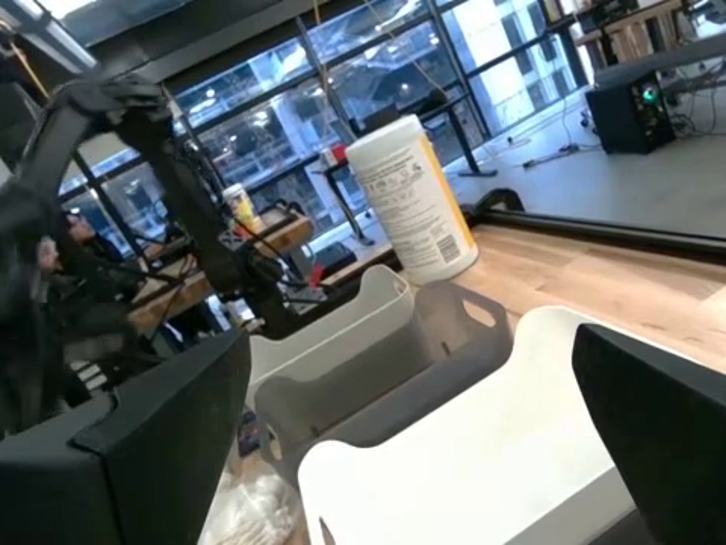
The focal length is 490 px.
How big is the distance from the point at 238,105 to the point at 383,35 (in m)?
1.203

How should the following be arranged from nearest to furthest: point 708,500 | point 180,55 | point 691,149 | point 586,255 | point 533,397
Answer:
point 708,500 < point 533,397 < point 586,255 < point 691,149 < point 180,55

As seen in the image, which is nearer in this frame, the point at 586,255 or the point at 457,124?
the point at 586,255

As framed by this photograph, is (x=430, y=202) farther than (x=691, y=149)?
No

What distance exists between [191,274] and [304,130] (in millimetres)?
2128

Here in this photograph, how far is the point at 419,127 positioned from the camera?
626 mm

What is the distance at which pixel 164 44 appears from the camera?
11.654 feet

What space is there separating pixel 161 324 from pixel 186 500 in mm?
1885

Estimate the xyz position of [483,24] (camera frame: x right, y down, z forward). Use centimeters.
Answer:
(94.7, -194.5, 382.1)

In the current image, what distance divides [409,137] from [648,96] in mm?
3015

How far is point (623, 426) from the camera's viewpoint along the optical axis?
0.292 ft

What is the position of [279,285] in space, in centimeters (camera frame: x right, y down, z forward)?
(-13.8, 2.1, 82.0)

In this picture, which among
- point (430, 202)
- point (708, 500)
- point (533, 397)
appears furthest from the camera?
point (430, 202)

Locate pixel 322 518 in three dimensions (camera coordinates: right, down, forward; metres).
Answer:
(-0.022, 0.134, 0.269)

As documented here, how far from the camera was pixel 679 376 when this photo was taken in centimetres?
7.7

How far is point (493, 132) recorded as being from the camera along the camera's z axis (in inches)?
154.90

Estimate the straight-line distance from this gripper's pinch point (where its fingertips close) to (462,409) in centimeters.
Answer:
23.3

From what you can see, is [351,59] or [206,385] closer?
[206,385]

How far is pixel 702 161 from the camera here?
256.7 cm

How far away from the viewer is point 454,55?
3.785 metres

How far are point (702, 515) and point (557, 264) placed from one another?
1.659ft

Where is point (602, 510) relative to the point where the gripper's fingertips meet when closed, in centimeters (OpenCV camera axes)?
(8.1, 7.6, 8.2)

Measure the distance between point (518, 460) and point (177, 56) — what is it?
393.1 centimetres

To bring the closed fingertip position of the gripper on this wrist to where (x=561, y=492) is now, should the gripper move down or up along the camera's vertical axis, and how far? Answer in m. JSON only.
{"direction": "down", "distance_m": 0.110}

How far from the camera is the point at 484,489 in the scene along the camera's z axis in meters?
0.312

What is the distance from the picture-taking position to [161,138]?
0.663 meters

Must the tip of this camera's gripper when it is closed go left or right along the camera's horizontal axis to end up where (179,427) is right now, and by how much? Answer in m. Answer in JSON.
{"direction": "left", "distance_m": 0.042}
